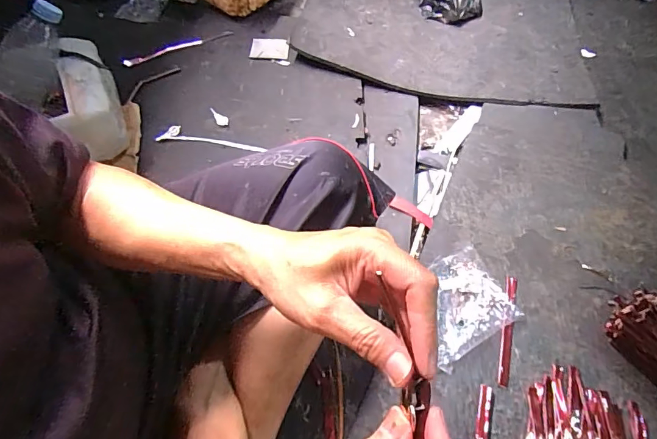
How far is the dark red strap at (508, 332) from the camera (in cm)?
58.7
